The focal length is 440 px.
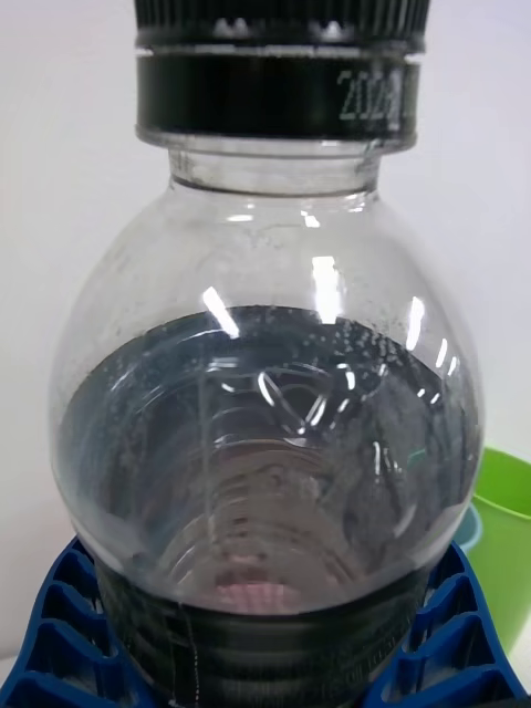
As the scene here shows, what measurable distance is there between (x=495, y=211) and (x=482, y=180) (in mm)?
38

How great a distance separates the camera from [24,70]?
0.292 m

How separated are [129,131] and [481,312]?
1.359ft

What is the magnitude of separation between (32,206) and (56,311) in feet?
0.256

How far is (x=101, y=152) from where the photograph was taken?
0.319 meters

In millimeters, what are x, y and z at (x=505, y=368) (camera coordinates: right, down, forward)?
(310, 16, 557)

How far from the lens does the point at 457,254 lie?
460mm

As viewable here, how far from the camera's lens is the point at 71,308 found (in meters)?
0.341

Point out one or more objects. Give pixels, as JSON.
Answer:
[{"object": "bottle", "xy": [271, 443]}]

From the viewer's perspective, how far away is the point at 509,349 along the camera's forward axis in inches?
21.52

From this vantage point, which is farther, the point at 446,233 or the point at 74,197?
the point at 446,233

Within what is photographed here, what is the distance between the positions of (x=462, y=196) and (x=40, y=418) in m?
0.450

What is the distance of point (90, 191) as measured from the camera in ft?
1.059

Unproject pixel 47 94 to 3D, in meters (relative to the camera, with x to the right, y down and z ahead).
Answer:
(-0.151, -0.182, 0.299)

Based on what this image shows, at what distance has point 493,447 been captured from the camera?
0.612m

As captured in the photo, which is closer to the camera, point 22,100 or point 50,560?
point 22,100

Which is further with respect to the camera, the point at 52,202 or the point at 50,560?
the point at 50,560

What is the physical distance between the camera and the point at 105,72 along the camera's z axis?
1.008 feet
